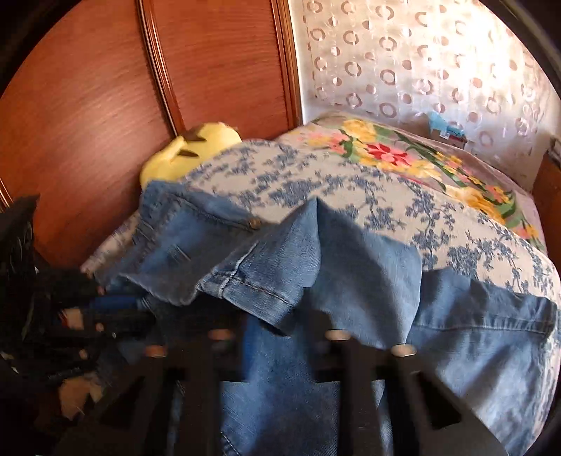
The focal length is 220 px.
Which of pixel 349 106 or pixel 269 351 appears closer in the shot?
pixel 269 351

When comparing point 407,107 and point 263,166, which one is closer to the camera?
point 263,166

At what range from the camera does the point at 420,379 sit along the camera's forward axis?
50 mm

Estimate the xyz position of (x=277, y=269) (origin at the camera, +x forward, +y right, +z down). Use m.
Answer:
(0.117, 0.000, 0.016)

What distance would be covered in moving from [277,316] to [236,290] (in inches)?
0.99

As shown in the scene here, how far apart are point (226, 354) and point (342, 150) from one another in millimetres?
911

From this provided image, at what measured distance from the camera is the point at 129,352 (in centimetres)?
11.4

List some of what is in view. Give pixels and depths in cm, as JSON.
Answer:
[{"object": "blue-flowered bed", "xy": [351, 189], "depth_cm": 26.6}]

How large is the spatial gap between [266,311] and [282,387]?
53 mm

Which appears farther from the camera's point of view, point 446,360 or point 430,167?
point 430,167

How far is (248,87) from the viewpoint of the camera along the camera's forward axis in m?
0.78

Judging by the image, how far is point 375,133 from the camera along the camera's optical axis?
3.046 ft

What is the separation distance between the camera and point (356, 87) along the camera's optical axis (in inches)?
55.42

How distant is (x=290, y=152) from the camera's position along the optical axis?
353mm

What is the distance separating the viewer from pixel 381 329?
0.11 metres

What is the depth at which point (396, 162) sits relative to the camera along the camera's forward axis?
0.77 metres

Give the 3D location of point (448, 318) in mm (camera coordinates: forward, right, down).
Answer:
(129, 139, 64)

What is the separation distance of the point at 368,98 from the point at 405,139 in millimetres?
863
